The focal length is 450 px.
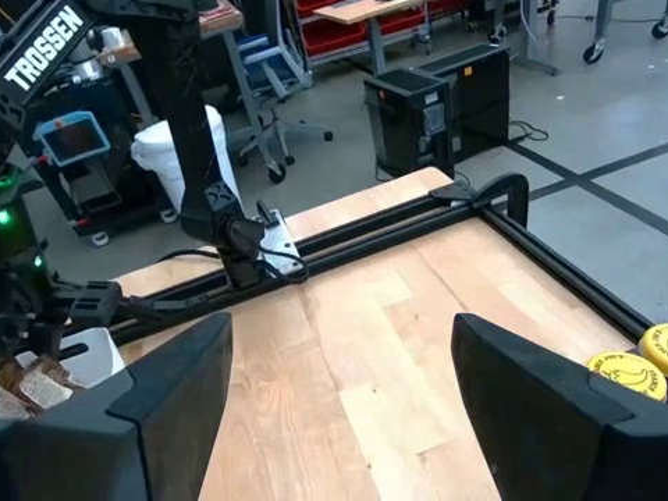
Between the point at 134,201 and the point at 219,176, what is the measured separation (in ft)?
7.432

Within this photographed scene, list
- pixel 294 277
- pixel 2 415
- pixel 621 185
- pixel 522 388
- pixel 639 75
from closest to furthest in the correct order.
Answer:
pixel 522 388, pixel 2 415, pixel 294 277, pixel 621 185, pixel 639 75

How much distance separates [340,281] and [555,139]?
217.2 centimetres

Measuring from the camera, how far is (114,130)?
7.719 ft

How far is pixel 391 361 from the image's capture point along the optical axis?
1.722ft

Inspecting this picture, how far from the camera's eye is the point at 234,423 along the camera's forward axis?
1.630ft

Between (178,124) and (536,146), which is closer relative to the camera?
(178,124)

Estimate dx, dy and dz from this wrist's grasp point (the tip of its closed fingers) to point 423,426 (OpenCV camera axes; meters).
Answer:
(0.086, 0.156, 0.345)

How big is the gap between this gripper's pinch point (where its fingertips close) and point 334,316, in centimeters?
49.5

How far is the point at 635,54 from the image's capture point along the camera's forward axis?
3.071 m

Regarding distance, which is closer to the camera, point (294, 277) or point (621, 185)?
point (294, 277)

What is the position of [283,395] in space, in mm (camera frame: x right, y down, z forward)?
(-59, 167, 514)

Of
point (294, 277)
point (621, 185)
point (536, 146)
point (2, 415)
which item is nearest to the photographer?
point (2, 415)

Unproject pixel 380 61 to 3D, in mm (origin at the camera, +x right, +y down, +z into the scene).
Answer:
(292, -1204, 2913)

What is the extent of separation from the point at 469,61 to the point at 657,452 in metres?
2.454

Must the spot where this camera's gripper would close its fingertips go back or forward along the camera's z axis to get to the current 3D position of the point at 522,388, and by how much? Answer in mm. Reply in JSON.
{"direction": "back", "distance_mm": 28}

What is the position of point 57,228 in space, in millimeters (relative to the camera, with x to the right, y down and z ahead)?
(-1804, -141, 2809)

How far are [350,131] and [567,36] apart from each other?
6.566 feet

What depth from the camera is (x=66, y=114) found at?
87.78 inches

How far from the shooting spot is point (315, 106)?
11.771 ft

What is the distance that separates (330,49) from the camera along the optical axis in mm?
4058

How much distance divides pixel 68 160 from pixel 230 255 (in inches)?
83.18

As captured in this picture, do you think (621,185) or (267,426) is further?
(621,185)

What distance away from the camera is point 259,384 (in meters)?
0.533

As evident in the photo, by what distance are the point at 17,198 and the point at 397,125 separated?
2043mm

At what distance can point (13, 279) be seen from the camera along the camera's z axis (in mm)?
386

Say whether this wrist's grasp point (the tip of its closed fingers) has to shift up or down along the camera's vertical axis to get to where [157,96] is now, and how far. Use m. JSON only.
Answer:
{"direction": "up", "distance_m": 0.200}
